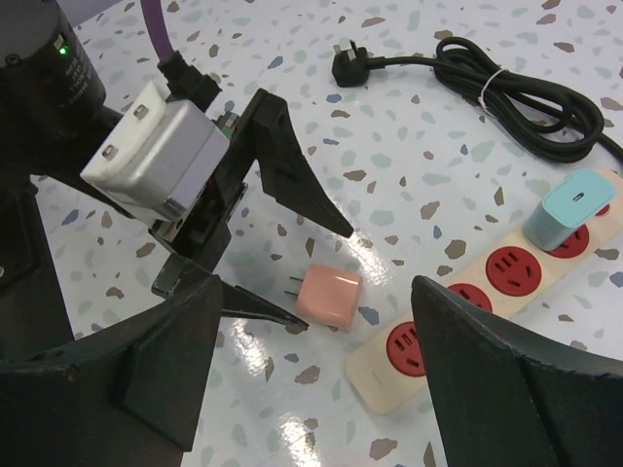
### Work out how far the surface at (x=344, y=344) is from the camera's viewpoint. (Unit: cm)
The surface at (x=344, y=344) sits about 29.9 cm away.

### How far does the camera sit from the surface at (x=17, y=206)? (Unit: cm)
Estimated at 39.8 cm.

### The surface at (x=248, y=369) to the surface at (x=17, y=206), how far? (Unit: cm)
~31.0 cm

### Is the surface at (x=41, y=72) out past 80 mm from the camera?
Yes

